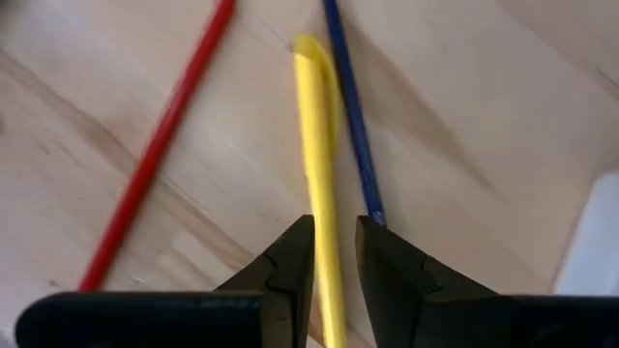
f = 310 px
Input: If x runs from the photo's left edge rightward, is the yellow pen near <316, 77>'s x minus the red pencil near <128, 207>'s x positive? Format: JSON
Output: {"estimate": "yes"}
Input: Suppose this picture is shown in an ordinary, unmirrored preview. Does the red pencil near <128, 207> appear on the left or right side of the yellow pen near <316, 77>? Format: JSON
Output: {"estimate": "left"}
